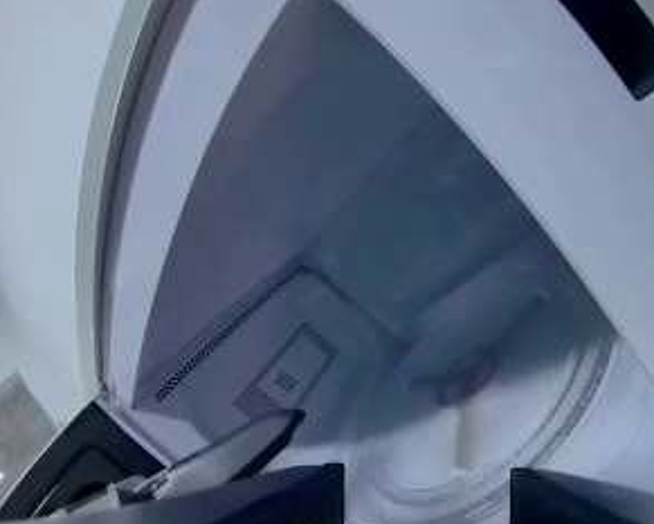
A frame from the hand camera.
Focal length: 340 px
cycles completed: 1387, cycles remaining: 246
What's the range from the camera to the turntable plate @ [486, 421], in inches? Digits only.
7.0

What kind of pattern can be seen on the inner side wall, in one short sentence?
The wall has groups of small dark perforations, including a long strip and a rectangular outline.

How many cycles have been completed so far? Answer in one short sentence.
So far, 1387 cycles have been completed.

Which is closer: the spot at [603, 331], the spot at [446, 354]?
spot at [603, 331]

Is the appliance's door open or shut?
It's open.

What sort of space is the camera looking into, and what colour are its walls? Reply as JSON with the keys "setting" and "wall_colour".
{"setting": "inside of a microwave oven", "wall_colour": "pale grey"}

